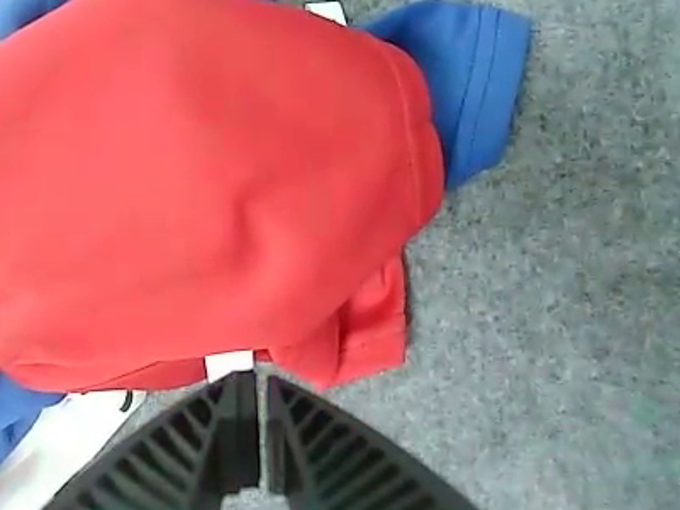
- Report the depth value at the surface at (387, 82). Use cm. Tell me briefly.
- Close to 24 centimetres.
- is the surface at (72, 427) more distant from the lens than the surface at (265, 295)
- yes
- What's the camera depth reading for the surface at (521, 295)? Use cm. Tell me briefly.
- Maybe 28 centimetres.
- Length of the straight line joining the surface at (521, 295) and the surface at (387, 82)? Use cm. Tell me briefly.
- 10 centimetres or so.
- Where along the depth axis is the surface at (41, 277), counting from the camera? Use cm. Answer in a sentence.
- The camera is 19 centimetres from the surface at (41, 277).
